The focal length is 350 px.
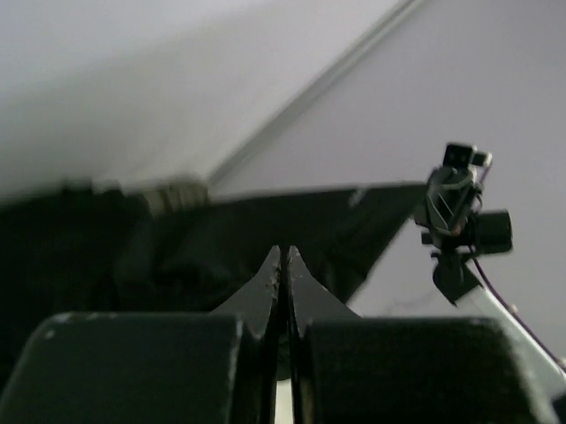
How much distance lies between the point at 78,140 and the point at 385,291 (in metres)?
0.72

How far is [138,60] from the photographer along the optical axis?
417mm

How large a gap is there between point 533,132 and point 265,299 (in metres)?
0.86

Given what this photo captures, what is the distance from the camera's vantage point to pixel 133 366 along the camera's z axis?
0.105 feet

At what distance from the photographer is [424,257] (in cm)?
83.3

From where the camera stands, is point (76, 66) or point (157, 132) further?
point (157, 132)

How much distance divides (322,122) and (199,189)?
342 millimetres

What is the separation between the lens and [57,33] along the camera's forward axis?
0.32 m

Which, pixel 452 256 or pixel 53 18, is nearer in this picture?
pixel 53 18

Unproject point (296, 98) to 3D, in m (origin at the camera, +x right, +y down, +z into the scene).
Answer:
(0.033, -0.279, 0.861)

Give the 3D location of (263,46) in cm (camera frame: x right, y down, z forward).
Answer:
(-3.2, -26.5, 56.0)

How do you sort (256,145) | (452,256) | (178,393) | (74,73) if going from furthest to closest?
(256,145) > (452,256) > (74,73) > (178,393)

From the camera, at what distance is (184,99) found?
0.55 meters

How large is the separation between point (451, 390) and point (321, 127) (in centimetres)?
87.7

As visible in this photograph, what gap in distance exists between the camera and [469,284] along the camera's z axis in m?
0.57

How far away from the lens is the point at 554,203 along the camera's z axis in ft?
2.42

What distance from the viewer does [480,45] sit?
749mm

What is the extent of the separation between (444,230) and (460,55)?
46.7cm

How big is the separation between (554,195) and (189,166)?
804mm

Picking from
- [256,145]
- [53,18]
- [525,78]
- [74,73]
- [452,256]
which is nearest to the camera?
[53,18]

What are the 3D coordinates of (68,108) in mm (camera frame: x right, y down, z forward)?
(-251, -122, 413)

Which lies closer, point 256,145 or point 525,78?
point 525,78

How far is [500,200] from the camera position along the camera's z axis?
2.522ft
